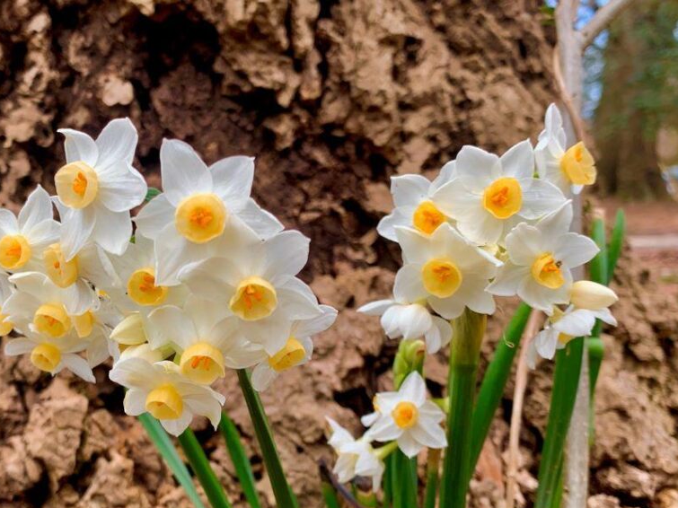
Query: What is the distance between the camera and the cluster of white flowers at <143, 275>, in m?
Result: approx. 0.235 m
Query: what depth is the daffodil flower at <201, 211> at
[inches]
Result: approx. 8.7 in
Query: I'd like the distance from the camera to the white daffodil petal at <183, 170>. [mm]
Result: approx. 227 mm
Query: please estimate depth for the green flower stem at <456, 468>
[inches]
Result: approx. 11.7 in
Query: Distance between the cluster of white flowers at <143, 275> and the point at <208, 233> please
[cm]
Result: approx. 2.5 cm
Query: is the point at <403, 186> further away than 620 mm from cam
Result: no
